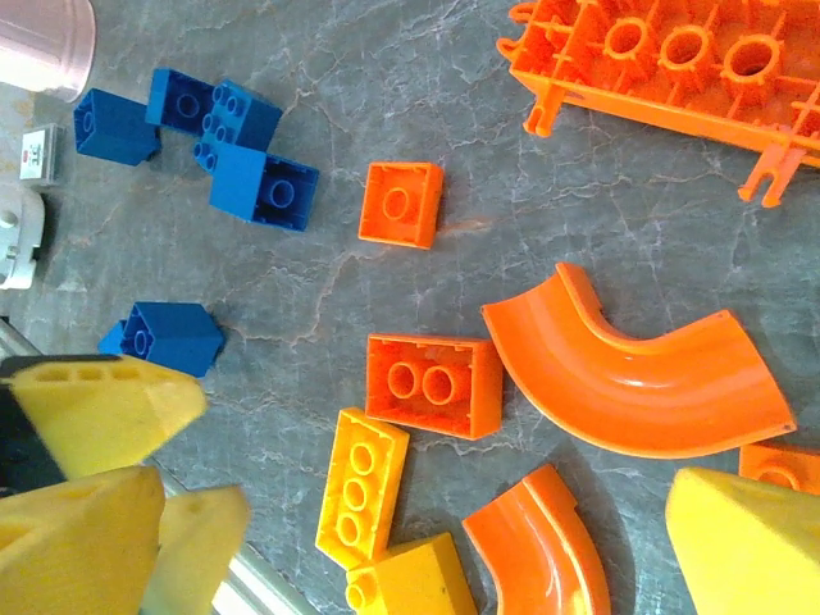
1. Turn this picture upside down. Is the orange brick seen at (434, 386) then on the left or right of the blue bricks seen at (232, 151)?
Left
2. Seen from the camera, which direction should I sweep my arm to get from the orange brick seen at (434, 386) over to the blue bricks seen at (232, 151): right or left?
Left
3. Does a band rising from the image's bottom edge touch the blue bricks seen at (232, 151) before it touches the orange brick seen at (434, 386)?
No
